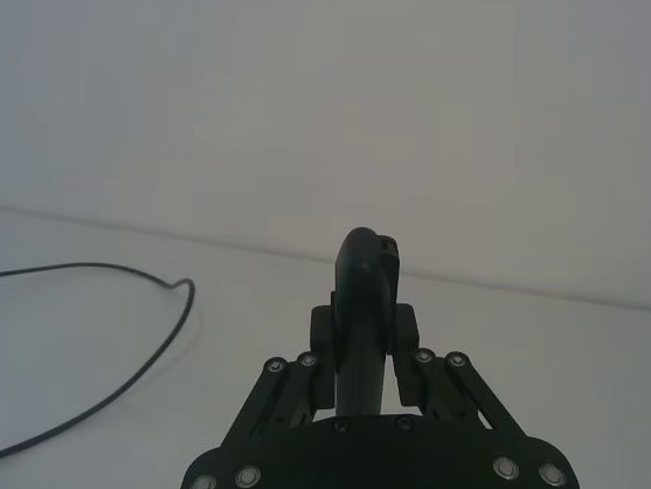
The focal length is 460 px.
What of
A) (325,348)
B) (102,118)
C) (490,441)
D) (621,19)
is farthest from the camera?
(102,118)

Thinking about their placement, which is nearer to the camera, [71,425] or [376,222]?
[71,425]

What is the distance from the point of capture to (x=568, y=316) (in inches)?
17.84

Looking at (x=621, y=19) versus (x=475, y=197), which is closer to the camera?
(x=621, y=19)

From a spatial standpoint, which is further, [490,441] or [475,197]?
[475,197]

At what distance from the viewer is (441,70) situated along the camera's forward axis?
17.32 inches

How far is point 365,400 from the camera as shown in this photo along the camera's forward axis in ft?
0.535

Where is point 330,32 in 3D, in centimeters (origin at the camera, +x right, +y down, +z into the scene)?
(0.5, -21.5, 45.9)

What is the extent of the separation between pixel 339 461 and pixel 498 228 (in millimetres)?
435

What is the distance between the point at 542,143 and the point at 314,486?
0.430m

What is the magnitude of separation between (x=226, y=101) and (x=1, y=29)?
1.077ft

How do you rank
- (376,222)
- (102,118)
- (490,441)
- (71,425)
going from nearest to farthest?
(490,441) → (71,425) → (376,222) → (102,118)

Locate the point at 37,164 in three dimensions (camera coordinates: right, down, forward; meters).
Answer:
(-0.422, -0.118, 0.686)

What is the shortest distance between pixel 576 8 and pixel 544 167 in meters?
0.144

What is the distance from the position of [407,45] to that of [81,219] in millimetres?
539

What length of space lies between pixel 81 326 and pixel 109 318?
0.98 inches

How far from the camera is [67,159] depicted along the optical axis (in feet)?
2.170

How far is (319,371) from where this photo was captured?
151 millimetres

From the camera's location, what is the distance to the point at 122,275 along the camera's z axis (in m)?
0.544

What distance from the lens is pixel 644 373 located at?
0.377 metres

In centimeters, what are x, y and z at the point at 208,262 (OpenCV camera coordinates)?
(-14.3, 2.2, 57.0)

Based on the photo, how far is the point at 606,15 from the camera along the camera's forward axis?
37.6cm

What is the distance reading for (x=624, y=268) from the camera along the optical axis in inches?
18.27
